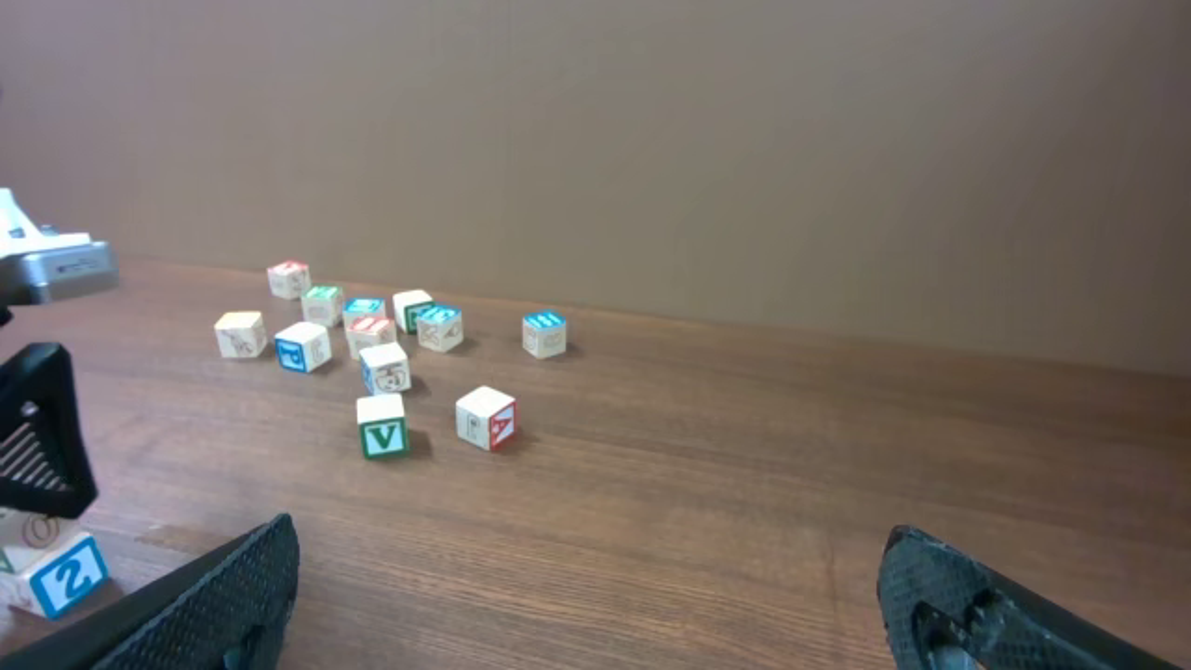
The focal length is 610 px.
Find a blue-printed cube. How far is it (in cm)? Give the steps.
Location: (544, 324)
Endpoints: (544, 311), (544, 358)
Span in pixels = 358 - 311 = 47 px
Physical span ≈ 4.1 cm
Distance from the camera = focal length · physical span / span in pixels = 610 · 4.1 / 47 = 53.2 cm
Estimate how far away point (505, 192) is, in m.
0.598
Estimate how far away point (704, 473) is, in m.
0.395
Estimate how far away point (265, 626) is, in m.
0.085
